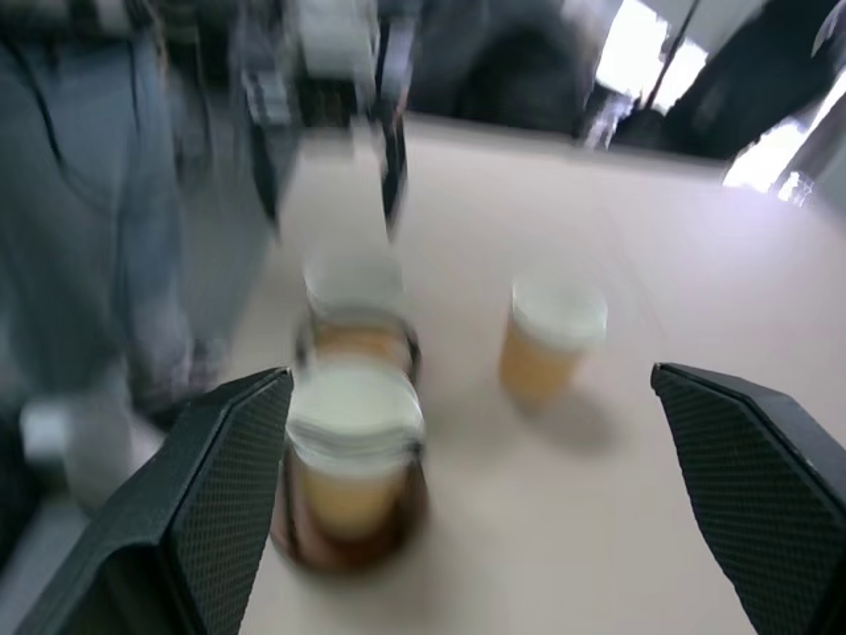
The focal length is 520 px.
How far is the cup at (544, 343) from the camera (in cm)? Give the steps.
Physical span ≈ 6.0 cm
Edges: (507, 337), (588, 351)
Span in pixels = √((588 - 507)² + (351 - 337)²) = 82 px
Depth = focal length × physical span / span in pixels = 520 × 6.0 / 82 = 38.0 cm
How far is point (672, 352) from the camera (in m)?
0.49
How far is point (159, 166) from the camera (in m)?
0.78
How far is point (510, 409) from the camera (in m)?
0.41
